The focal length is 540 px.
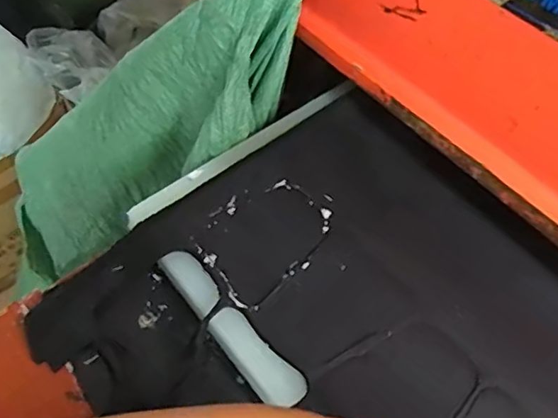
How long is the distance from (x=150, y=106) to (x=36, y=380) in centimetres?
34.4

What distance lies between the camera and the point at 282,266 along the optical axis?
1.853 feet

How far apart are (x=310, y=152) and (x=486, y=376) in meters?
0.280

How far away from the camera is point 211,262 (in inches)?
21.75

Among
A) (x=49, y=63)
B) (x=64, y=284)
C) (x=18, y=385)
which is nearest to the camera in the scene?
(x=18, y=385)

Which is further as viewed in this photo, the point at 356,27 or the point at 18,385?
the point at 356,27

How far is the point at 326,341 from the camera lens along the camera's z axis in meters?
0.532

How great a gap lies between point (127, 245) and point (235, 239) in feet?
0.377

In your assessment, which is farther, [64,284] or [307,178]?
[307,178]

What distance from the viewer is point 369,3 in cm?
61.1

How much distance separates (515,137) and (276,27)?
280 millimetres

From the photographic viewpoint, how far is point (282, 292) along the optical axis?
54.9cm

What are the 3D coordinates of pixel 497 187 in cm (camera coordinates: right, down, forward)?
(22.0, -2.4, 60.1)

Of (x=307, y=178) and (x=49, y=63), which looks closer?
(x=307, y=178)

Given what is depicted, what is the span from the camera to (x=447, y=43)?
57.2 centimetres

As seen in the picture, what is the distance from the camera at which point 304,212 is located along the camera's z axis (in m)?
0.604

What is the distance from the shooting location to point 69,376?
0.497m

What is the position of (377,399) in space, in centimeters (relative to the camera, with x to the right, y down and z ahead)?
(8.4, 16.9, 51.4)

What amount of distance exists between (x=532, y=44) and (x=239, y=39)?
281 millimetres

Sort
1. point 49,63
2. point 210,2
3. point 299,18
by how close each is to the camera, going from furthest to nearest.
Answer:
1. point 49,63
2. point 299,18
3. point 210,2

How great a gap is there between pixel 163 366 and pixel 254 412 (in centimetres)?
19.9

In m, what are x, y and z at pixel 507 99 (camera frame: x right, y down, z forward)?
(0.216, -0.107, 0.559)

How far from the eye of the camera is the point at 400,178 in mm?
619
